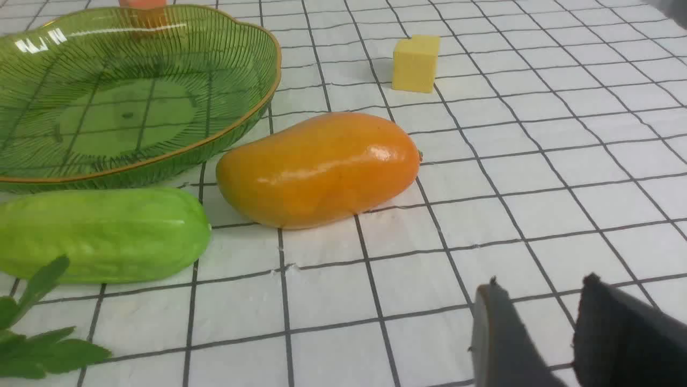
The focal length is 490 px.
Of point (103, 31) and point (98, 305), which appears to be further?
point (103, 31)

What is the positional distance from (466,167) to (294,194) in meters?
0.136

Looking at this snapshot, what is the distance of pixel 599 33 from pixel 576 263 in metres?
0.339

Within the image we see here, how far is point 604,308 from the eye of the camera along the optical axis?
10.4 centimetres

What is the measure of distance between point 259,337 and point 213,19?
1.052 ft

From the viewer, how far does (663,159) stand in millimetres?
350

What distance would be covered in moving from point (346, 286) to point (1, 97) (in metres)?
0.323

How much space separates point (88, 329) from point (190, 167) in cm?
12.0

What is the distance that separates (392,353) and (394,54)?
25.9cm

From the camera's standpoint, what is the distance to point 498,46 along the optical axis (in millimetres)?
488

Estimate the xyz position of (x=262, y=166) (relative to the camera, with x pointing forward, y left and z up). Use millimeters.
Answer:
(269, 51, 20)

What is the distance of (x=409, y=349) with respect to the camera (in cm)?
23.6

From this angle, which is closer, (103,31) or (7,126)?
(7,126)

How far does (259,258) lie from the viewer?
28.0 centimetres

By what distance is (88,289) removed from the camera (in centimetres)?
26.3

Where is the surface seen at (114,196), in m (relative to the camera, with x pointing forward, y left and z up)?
(0.248, 0.121, 0.003)

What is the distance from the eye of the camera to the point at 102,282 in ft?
0.853

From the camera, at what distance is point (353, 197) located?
0.928 feet

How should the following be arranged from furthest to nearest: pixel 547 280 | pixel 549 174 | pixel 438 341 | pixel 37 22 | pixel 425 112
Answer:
pixel 37 22, pixel 425 112, pixel 549 174, pixel 547 280, pixel 438 341

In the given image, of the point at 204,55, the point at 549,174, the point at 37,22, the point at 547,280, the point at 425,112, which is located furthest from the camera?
the point at 37,22

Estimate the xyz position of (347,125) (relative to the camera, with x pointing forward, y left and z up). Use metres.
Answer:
(0.288, 0.004, 0.045)

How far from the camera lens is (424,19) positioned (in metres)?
0.537

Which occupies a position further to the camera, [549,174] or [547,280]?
[549,174]
